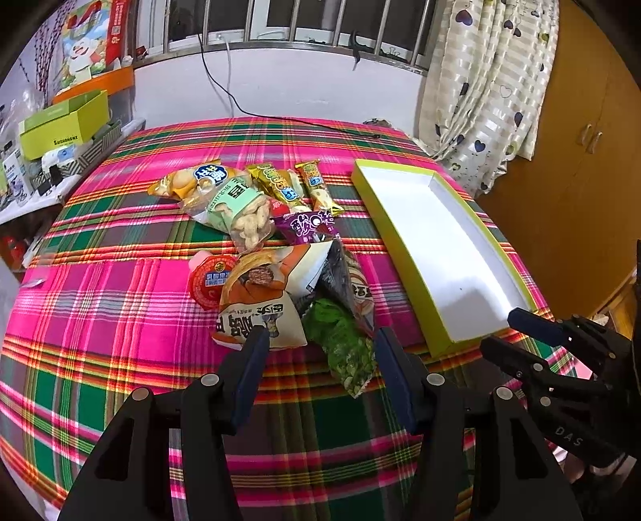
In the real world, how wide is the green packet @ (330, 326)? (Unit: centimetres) 2.6 cm
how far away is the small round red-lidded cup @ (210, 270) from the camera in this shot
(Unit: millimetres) 169 mm
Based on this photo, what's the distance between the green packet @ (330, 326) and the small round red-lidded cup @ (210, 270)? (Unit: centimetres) 9.5 cm
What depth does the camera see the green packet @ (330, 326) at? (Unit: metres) 0.156 m
